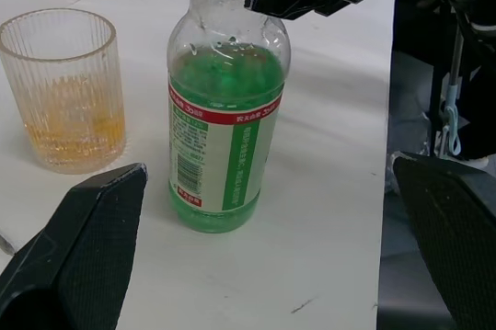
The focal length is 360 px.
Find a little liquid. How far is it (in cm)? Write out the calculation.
Pixel: (71, 132)
Edge pixels: (32, 141), (122, 106)
Span in the image = sqrt((122 - 32)^2 + (141 - 106)^2) = 97 px
Actual span ≈ 6.4 cm
Depth = focal length * actual span / span in the image = 360 * 6.4 / 97 = 23.8 cm
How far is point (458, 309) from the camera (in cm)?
7.2
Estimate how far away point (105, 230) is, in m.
0.072
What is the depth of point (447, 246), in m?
0.075
